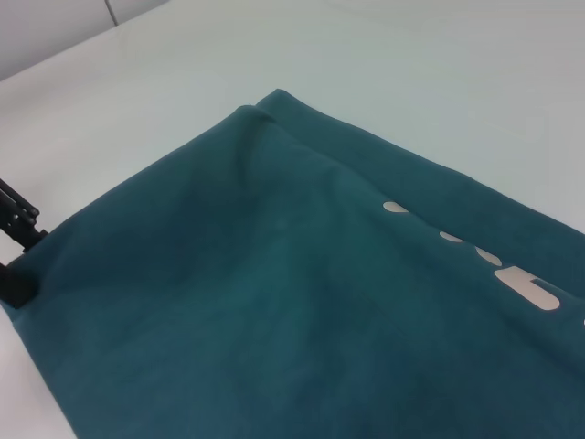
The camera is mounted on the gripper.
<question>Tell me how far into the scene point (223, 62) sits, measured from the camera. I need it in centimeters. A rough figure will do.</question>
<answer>52cm, roughly.</answer>
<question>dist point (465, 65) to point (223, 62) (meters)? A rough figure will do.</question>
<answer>Just about 0.22m.</answer>
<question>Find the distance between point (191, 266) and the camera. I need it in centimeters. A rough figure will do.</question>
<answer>Roughly 33cm.</answer>
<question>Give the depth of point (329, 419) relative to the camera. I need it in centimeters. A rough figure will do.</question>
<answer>It's roughly 25cm from the lens.</answer>
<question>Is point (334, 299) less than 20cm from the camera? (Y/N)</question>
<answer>N</answer>
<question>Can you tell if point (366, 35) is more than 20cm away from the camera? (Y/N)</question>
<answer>Y</answer>
